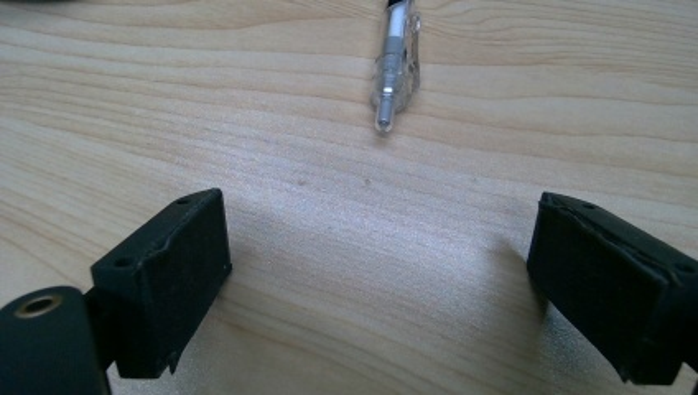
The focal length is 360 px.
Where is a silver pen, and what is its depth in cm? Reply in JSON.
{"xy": [395, 78], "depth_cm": 11.9}
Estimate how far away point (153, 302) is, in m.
0.061
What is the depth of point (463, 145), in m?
0.118
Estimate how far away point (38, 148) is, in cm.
11.7
